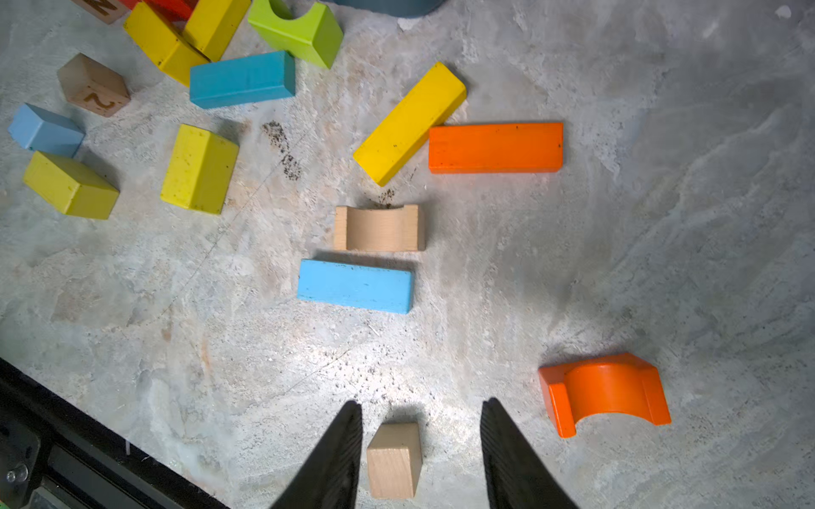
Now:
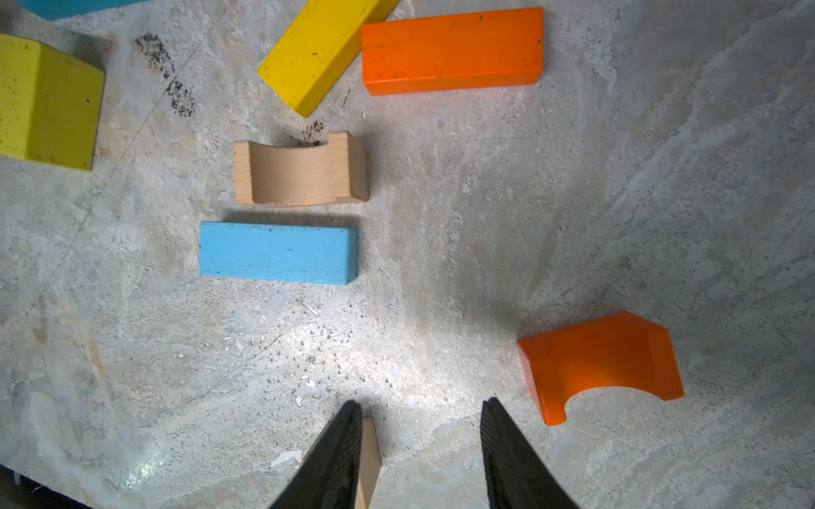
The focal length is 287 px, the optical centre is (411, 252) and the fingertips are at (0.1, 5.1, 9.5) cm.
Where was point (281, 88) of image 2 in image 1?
[368, 167]
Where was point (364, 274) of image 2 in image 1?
[418, 306]
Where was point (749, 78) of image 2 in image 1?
[725, 177]
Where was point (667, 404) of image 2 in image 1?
[663, 433]
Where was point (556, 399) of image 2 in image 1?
[568, 418]
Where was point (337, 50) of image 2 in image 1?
[411, 144]
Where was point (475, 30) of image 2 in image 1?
[512, 136]
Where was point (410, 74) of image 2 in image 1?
[463, 163]
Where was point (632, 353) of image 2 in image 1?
[629, 384]
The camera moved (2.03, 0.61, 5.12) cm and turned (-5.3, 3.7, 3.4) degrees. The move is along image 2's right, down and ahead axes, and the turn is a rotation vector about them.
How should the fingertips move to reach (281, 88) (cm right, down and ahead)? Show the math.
Match in image 1: (368, 167)
Lens distortion: small
Without the rotation = (368, 167) rotated by (5.3, -3.7, -3.4) degrees = (341, 139)
Parallax in x = 341 − 281 = 60 px
Pixels from centre = 341 − 411 = -70 px
Depth = (focal length × move right − pixels from centre × move ahead) ÷ parallax = (287 × 2.03 − (-70) × 5.12) ÷ 60 = (582.61 − (-358.4)) ÷ 60 = 941.01 ÷ 60 = 15.7 cm
Right of the camera ≈ -7.2 cm
Down from the camera ≈ -8.4 cm
Offset = (right, down, depth) − fingertips = (-7.2, -8.4, 15.7) − (0.1, 5.1, 9.5) = (-7.3, -13.5, 6.2) cm
Would closing now pinch that exact spot? no
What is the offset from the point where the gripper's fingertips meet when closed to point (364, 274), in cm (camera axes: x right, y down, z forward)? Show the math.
Match in image 1: (418, 306)
Lens distortion: small
Without the rotation = (418, 306) rotated by (5.3, -3.7, -3.4) degrees = (402, 279)
Parallax in x = 402 − 364 = 38 px
Pixels from centre = 402 − 411 = -9 px
Depth = (focal length × move right − pixels from centre × move ahead) ÷ parallax = (287 × 2.03 − (-9) × 5.12) ÷ 38 = (582.61 − (-46.08)) ÷ 38 = 628.69 ÷ 38 = 16.5 cm
Right of the camera = (x − centre x) × depth ÷ focal length = (364 − 411) × 16.5 ÷ 287 = -2.7 cm
Down from the camera = (y − centre y) × depth ÷ focal length = (274 − 252) × 16.5 ÷ 287 = 1.3 cm
Offset = (right, down, depth) − fingertips = (-2.7, 1.3, 16.5) − (0.1, 5.1, 9.5) = (-2.8, -3.8, 7.0) cm
Would closing now pinch that exact spot? no
